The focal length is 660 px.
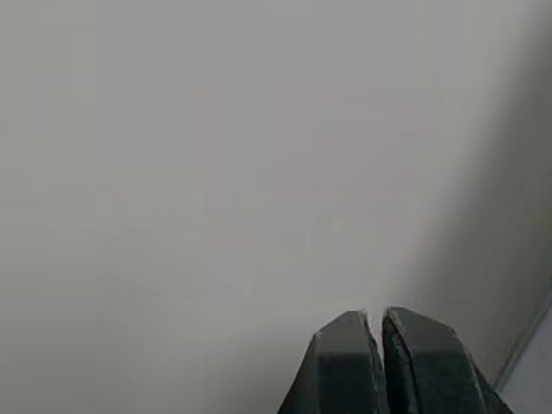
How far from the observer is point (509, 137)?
0.424ft

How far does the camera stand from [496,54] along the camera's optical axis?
5.34 inches

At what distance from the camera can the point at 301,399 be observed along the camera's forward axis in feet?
0.230

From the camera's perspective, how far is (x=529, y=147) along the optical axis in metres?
0.127

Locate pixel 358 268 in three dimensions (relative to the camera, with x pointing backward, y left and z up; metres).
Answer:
(-0.131, -0.016, -0.012)

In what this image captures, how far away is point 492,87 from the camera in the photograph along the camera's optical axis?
0.439 ft

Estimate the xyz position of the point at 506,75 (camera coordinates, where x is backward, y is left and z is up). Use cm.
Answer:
(-13.4, -4.6, 2.6)

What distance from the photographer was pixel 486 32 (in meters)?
0.138

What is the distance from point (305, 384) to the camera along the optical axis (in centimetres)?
7.2

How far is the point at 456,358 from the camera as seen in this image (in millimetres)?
73

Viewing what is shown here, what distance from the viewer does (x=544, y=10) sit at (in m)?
0.135

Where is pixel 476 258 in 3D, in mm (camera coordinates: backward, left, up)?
(-123, -38, -10)
